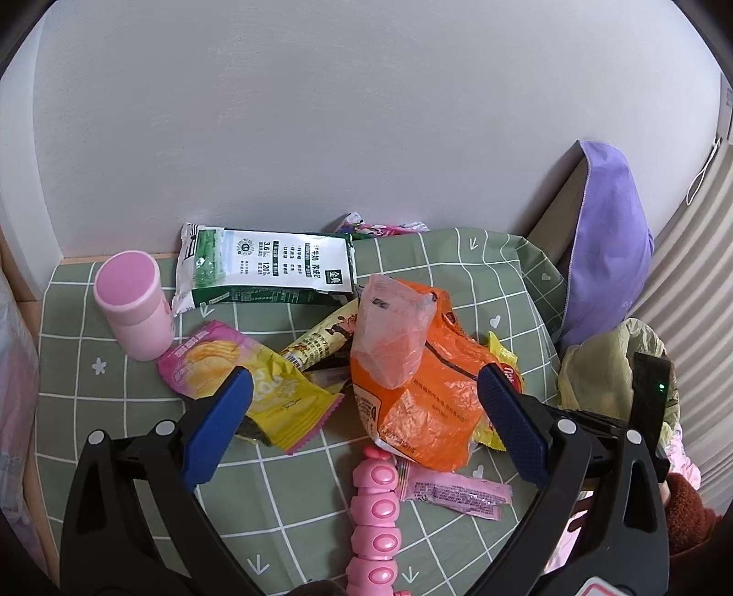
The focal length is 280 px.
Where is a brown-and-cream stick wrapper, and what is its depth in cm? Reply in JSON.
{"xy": [321, 339], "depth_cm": 18.8}
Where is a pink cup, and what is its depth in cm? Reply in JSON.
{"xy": [133, 307], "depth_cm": 12.5}
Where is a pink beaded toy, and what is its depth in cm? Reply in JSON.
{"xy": [374, 523], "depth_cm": 13.6}
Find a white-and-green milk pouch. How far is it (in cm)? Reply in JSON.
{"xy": [270, 271], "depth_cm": 21.2}
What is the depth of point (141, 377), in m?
0.15
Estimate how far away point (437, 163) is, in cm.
25.0
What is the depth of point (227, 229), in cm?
20.7
